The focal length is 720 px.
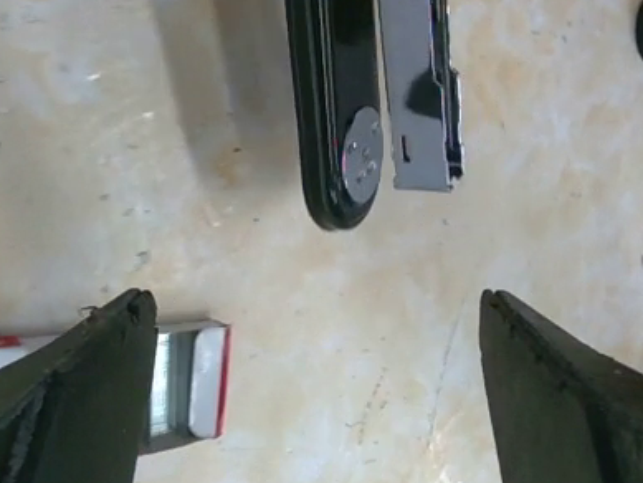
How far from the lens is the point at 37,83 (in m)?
0.192

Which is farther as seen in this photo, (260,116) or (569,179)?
(569,179)

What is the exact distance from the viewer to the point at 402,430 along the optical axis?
30.3cm

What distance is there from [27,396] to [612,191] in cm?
33.2

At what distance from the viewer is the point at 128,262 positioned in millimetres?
217

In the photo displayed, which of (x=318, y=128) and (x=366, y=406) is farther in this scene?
(x=366, y=406)

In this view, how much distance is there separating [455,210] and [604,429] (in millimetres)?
216

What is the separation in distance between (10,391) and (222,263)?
14.5 centimetres

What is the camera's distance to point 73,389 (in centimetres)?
9.9

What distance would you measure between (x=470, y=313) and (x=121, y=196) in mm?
167

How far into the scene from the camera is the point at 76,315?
211mm

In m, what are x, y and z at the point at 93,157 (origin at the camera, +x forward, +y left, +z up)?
(0.205, 0.066, 0.024)

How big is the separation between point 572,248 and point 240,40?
207 millimetres

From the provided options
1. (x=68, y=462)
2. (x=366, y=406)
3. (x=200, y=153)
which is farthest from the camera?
(x=366, y=406)

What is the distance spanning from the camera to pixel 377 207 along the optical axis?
0.893 feet

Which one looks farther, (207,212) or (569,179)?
(569,179)

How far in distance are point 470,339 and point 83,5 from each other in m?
0.210

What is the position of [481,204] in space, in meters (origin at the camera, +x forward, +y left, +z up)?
(0.306, -0.069, 0.016)

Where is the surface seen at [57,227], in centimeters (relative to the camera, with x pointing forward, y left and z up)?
(20.3, 7.5, 0.4)

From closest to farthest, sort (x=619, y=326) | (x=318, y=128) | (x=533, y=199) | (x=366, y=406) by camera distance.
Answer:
1. (x=318, y=128)
2. (x=366, y=406)
3. (x=533, y=199)
4. (x=619, y=326)

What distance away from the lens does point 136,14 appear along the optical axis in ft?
0.672

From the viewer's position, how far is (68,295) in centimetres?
20.8

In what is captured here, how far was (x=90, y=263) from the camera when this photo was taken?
211 mm
